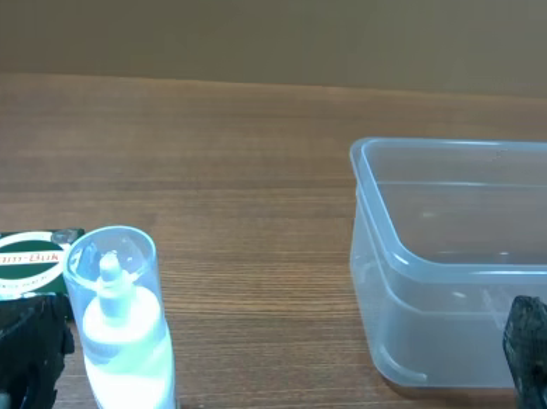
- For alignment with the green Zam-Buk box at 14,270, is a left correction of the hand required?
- yes
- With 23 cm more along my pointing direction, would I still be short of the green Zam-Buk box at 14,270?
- no
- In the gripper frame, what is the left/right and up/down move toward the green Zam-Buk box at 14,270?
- 17.0 cm to the left, 11.5 cm down
